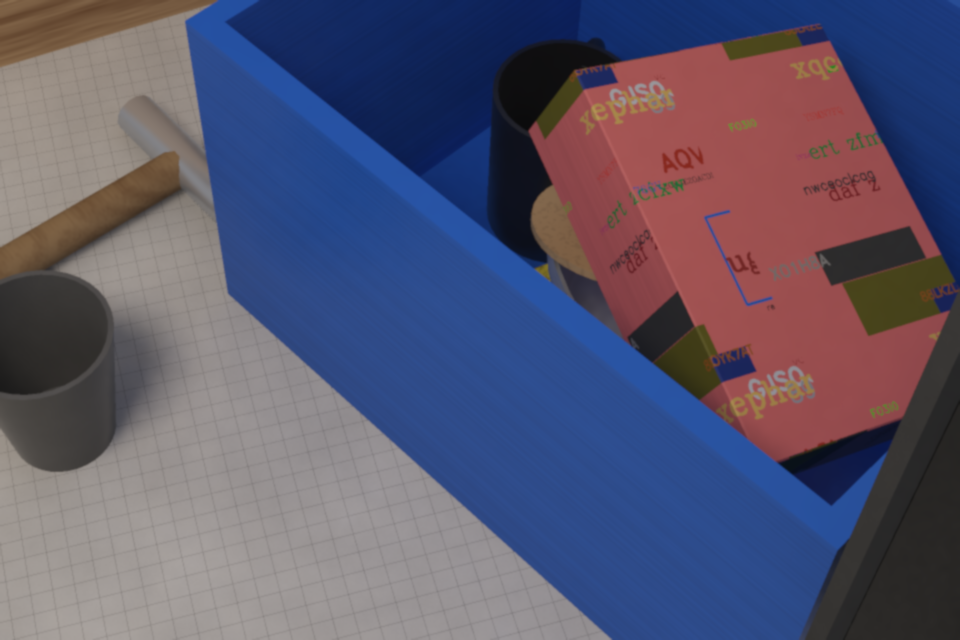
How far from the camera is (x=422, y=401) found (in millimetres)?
848

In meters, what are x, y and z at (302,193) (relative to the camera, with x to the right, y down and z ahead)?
(-0.088, -0.063, 0.808)

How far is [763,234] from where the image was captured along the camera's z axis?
0.764 m

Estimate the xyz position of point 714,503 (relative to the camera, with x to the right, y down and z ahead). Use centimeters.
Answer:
(9.8, 7.7, 68.2)

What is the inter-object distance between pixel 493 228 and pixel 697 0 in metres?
0.182

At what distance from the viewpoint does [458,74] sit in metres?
0.983

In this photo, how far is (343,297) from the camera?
0.845 metres

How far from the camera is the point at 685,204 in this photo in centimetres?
75.4

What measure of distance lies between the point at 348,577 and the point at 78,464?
163mm

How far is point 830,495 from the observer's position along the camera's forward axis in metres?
0.897

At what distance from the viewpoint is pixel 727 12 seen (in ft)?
3.095

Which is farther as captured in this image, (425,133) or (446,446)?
(425,133)

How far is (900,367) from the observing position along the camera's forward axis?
2.495ft

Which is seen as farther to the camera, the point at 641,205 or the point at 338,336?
the point at 338,336

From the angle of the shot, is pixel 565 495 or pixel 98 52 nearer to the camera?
pixel 565 495

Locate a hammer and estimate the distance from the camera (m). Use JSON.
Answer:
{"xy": [120, 195], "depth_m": 0.981}

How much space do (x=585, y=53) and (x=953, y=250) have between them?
238 mm

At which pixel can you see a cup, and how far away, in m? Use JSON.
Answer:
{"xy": [49, 357], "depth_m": 0.905}

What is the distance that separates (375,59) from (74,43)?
0.917 feet
